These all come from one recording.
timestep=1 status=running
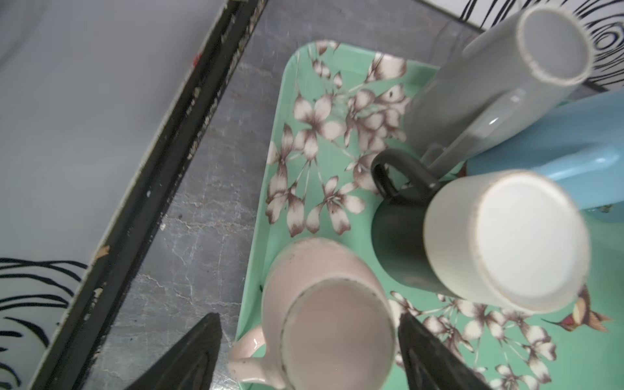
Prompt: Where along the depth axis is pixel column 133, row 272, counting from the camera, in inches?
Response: 7.3 inches

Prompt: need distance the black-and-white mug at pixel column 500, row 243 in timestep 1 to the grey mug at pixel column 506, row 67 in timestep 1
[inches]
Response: 4.0 inches

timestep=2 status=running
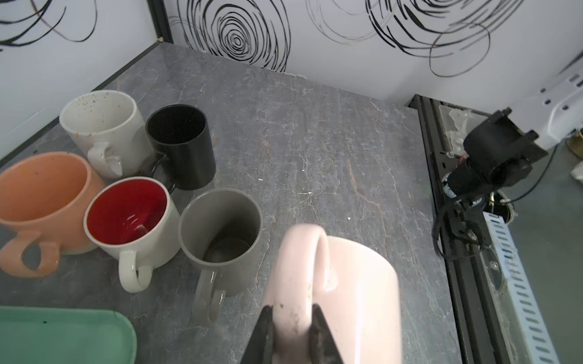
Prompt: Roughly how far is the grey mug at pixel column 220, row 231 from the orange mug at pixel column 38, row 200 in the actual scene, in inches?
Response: 8.4 inches

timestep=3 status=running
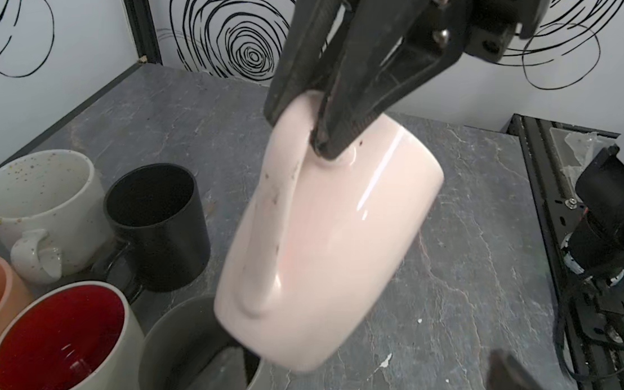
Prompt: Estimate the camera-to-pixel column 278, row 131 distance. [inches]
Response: 5.0 inches

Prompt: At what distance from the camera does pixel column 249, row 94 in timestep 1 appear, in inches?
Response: 8.5 inches

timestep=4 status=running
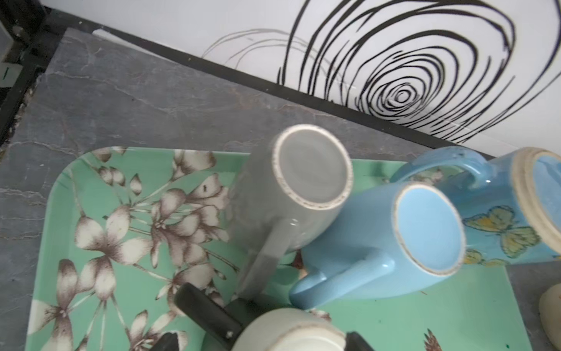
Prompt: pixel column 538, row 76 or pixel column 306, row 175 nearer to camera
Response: Pixel column 306, row 175

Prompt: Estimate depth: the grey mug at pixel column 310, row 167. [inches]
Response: 6.2 inches

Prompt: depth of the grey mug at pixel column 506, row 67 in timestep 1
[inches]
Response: 5.2 inches

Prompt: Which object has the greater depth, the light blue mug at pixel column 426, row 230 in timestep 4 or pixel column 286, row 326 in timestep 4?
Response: The light blue mug at pixel column 426, row 230 in timestep 4

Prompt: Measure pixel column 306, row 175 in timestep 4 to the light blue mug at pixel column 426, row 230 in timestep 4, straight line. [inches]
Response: 3.3 inches

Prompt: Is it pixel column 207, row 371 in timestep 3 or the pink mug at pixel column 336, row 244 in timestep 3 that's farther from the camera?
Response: The pink mug at pixel column 336, row 244 in timestep 3

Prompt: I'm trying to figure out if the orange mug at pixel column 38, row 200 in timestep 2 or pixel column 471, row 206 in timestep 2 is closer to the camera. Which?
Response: The orange mug at pixel column 38, row 200 in timestep 2

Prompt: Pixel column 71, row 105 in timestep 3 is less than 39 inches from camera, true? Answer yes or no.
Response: Yes

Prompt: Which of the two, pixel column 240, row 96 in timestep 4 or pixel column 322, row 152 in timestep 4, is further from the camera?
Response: Pixel column 240, row 96 in timestep 4

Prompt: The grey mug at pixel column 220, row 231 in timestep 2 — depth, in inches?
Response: 11.9 inches

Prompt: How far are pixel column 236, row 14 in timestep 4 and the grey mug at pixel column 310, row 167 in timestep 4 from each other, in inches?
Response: 8.0 inches

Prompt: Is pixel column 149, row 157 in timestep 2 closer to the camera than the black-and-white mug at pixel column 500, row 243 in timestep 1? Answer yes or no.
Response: No

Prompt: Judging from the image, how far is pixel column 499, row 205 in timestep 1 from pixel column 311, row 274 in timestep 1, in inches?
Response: 3.9 inches

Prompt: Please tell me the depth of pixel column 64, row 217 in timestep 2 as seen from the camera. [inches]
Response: 9.3 inches

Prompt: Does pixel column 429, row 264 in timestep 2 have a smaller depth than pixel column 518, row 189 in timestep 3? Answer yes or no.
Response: Yes

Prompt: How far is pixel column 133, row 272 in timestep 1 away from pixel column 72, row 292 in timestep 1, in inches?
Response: 3.5 inches

